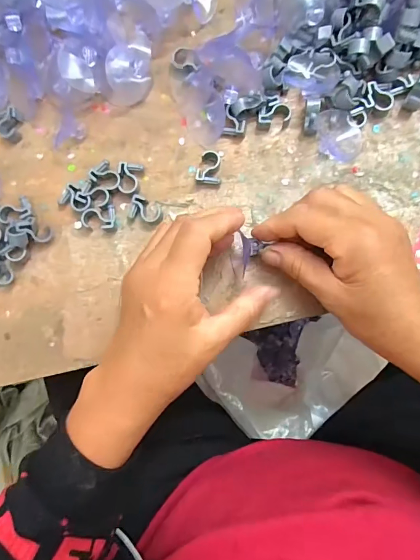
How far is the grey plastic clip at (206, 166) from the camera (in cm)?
29.3
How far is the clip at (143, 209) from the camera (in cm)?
29.2
